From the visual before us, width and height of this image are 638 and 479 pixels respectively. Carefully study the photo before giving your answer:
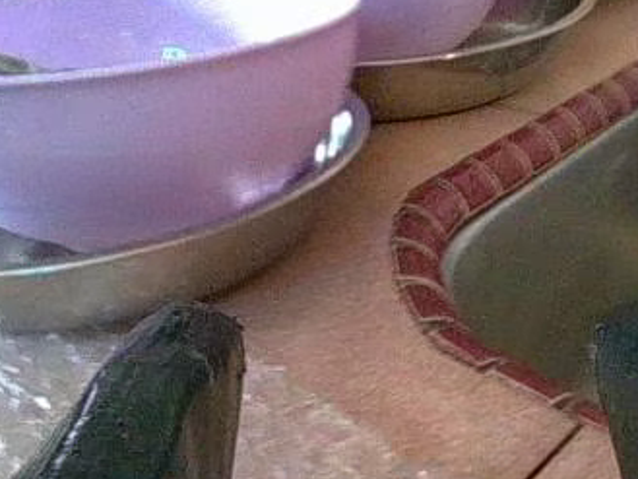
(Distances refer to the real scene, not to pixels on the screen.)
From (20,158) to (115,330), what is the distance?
0.051 meters

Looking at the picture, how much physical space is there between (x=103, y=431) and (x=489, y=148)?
242 millimetres

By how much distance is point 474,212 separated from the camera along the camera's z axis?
0.267m

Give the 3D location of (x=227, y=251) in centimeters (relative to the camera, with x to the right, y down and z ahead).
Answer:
(-2.3, 0.3, 19.9)

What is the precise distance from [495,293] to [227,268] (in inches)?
4.40

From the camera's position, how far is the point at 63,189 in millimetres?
188

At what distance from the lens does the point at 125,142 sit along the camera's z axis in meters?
0.180

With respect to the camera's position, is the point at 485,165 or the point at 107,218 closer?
the point at 107,218

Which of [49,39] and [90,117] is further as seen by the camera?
[49,39]

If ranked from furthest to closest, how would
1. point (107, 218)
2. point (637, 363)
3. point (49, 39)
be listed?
point (49, 39), point (107, 218), point (637, 363)

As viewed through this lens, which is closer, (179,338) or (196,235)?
(179,338)

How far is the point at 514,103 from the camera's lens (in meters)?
0.324

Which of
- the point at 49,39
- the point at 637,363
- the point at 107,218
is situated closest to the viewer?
the point at 637,363

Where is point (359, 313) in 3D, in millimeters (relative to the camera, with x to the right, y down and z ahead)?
(11, 19, 204)

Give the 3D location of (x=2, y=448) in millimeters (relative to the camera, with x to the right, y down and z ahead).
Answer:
(-69, 46, 173)

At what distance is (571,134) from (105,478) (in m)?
0.279

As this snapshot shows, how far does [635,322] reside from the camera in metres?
0.090

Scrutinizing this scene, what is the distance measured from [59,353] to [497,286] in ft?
0.492

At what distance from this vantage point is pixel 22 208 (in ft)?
0.646

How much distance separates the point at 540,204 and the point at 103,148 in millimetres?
175

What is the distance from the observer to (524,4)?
368 mm

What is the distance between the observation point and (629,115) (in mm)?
336

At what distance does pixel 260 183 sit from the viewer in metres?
0.205
